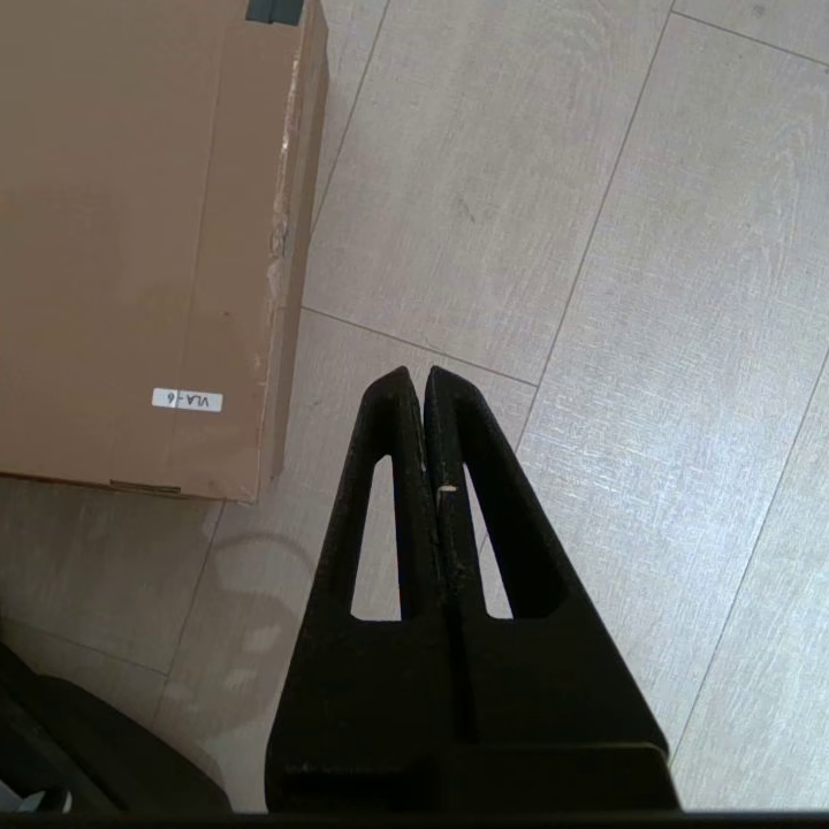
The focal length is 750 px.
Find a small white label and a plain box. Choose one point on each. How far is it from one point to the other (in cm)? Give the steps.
Small white label: at (168, 398), depth ≈ 45.4 cm
Plain box: at (10, 251), depth ≈ 45.4 cm
Offset in the image plane ≈ 13.3 cm
Depth offset = 45.4 - 45.4 = 0.0 cm
Distance = √(offset in the image plane² + depth offset²) = √(13.3² + 0.0²) = 13.3 cm
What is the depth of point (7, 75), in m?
0.456
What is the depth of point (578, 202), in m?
0.623
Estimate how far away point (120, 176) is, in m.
0.457
